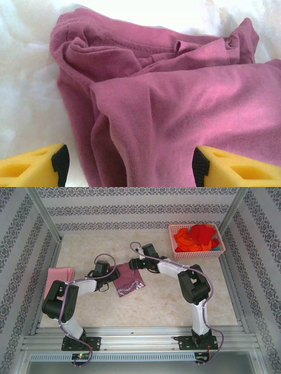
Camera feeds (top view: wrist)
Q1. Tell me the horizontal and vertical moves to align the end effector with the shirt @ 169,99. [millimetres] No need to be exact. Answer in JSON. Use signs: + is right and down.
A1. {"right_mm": 23, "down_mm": -19}

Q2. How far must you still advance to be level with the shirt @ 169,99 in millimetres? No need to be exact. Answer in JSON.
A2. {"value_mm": 23}

